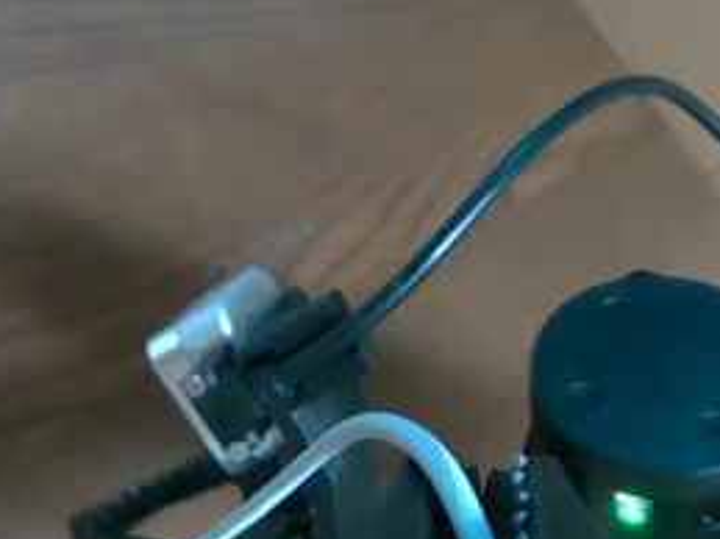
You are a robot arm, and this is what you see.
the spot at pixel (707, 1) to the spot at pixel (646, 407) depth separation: 63.0 cm
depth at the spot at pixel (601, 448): 17.6 cm
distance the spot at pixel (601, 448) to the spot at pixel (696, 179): 75.2 cm
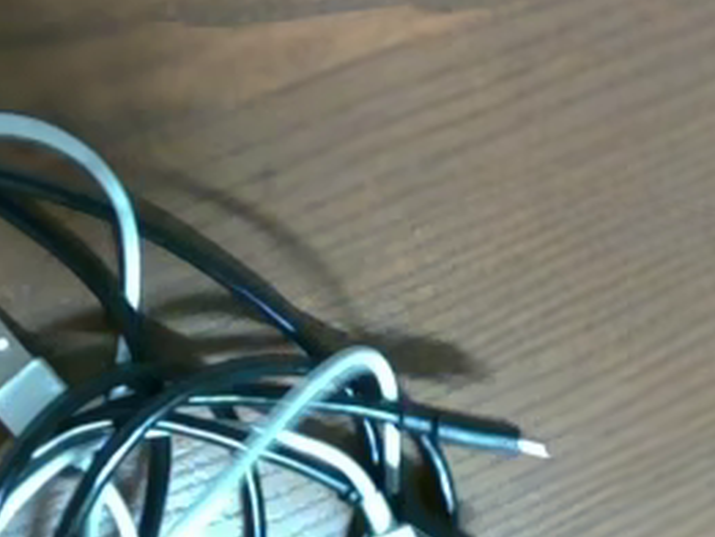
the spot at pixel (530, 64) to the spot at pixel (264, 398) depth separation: 3.3 cm
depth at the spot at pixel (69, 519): 16.1 cm
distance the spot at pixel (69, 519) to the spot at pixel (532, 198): 12.5 cm
